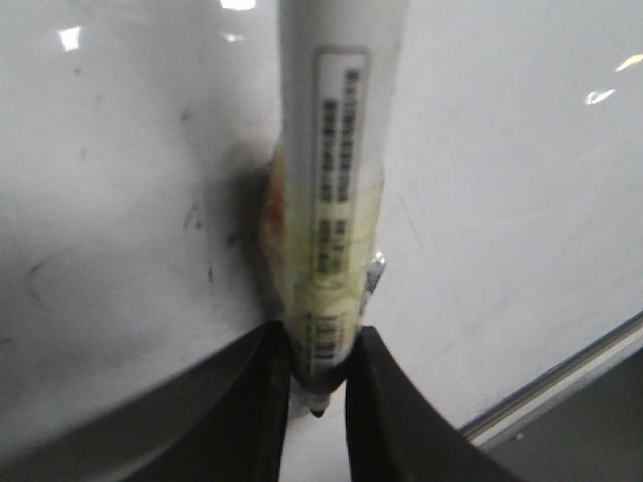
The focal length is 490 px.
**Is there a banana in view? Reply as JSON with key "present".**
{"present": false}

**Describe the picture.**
A blurry close-up shows a white marker-like object with dark printing and a yellowish lower part, near dark gripper fingers over a pale, shiny surface.

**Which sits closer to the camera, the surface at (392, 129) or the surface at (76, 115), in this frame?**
the surface at (76, 115)

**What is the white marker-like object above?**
a pale, shiny surface

